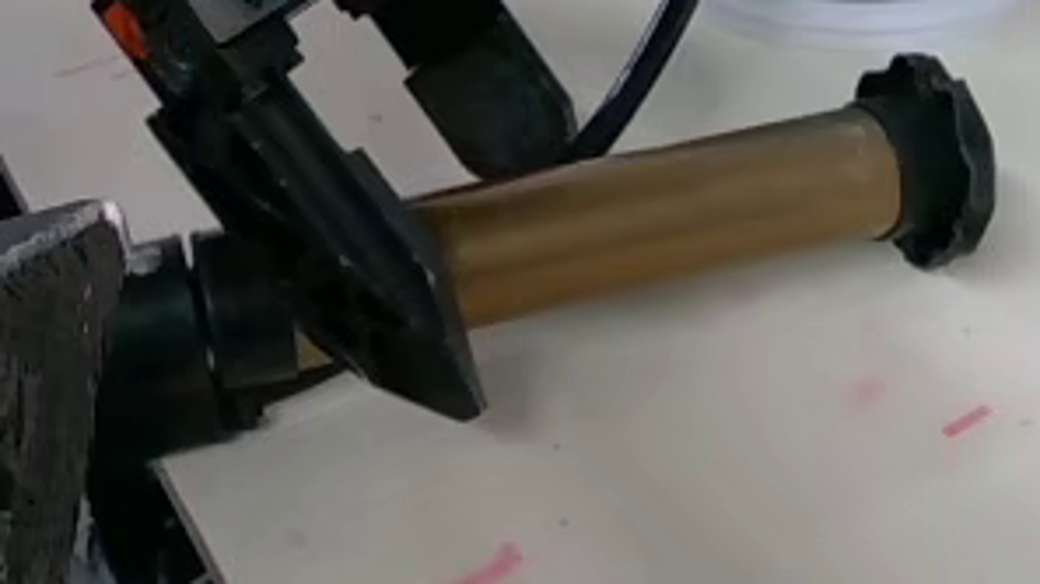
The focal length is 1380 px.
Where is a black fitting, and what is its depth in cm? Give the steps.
Pixel: (929, 113)
Edge pixels: (908, 58), (957, 255)
Size in pixels = √((957 - 908)² + (255 - 58)²) = 203 px
True size ≈ 4.2 cm
Distance from the camera = focal length · true size / size in pixels = 1380 · 4.2 / 203 = 28.6 cm
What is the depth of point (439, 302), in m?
0.248
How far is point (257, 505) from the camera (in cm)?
26.3
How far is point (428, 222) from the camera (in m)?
0.261
